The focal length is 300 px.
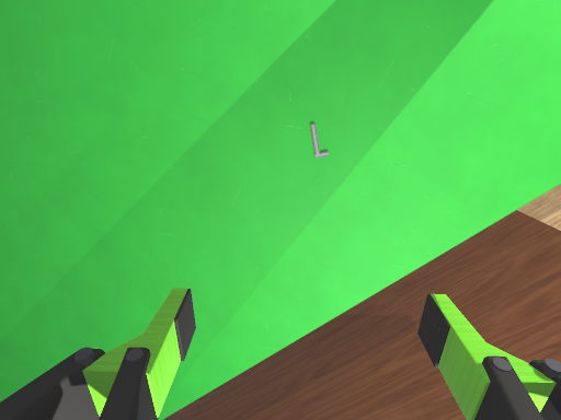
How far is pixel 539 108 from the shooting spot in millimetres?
324

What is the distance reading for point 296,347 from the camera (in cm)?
101.9

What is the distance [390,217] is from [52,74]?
1.509 feet

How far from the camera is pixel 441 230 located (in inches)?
14.75

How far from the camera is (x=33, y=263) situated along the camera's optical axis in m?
0.472

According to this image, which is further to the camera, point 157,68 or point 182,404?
point 182,404

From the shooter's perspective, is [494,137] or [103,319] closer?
[494,137]

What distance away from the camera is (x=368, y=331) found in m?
0.838

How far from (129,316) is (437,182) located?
481 millimetres

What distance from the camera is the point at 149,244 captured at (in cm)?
43.5

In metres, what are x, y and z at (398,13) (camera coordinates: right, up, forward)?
(0.122, 0.204, 0.316)

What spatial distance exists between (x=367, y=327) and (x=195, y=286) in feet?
1.949

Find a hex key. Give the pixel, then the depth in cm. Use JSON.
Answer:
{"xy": [317, 143], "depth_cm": 35.9}

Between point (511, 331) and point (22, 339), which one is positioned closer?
point (22, 339)

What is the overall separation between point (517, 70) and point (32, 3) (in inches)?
21.73

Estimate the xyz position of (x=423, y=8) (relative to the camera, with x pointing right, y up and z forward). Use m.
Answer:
(0.146, 0.207, 0.312)

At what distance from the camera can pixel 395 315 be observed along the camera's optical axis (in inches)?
32.29

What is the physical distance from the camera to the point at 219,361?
1.571ft
